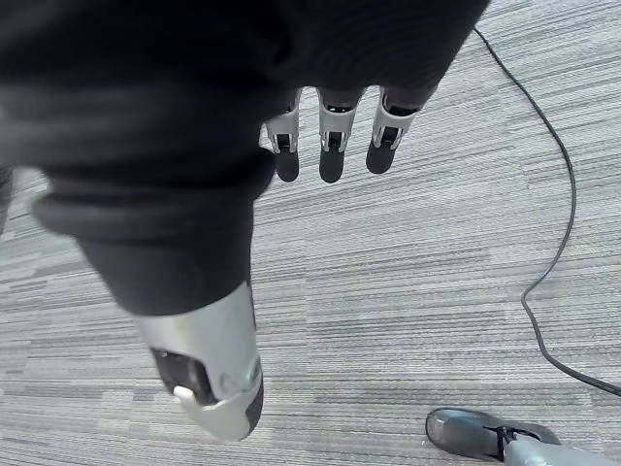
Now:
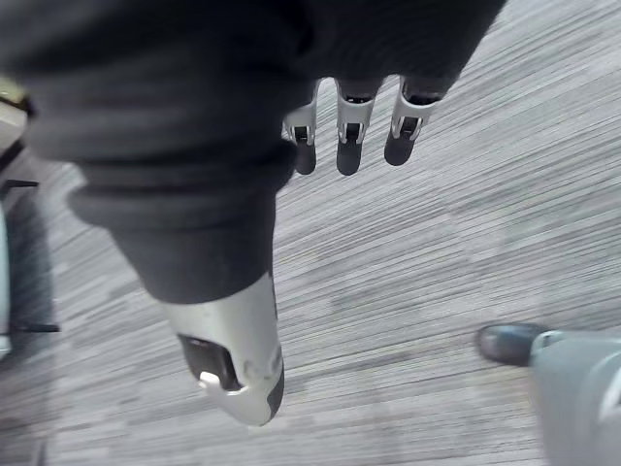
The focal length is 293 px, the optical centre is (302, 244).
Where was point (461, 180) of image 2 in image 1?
[380, 250]
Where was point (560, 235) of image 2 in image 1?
[437, 320]
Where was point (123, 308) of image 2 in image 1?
hidden
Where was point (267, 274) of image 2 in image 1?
on the gripper
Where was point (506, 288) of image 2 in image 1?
[382, 352]
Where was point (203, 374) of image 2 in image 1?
on the gripper
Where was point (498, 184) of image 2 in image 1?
[405, 262]
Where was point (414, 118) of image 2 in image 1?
on the gripper
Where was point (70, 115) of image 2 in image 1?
on the gripper
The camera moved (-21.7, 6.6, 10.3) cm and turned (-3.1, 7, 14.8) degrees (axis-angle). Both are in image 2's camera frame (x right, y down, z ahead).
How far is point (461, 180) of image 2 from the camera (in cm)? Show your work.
Same point in image 1: (380, 250)
Lens distortion: small
With the camera's turn undone = (380, 250) rotated by (3.1, -7, -14.8) degrees = (340, 219)
Parallax in x = 340 − 461 = -121 px
Pixels from centre = 340 − 302 = 38 px
Depth = (focal length × move right − pixels from centre × move ahead) ÷ parallax = (293 × (-21.7) − 38 × 10.3) ÷ (-121) = (-6358.1 − 391.4) ÷ (-121) = -6749.5 ÷ (-121) = 55.8 cm
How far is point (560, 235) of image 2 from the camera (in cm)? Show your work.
Same point in image 1: (437, 320)
Lens distortion: small
With the camera's turn undone = (437, 320) rotated by (3.1, -7, -14.8) degrees = (407, 270)
Parallax in x = 407 − 560 = -153 px
Pixels from centre = 407 − 302 = 105 px
Depth = (focal length × move right − pixels from centre × move ahead) ÷ parallax = (293 × (-21.7) − 105 × 10.3) ÷ (-153) = (-6358.1 − 1081.5) ÷ (-153) = -7439.6 ÷ (-153) = 48.6 cm
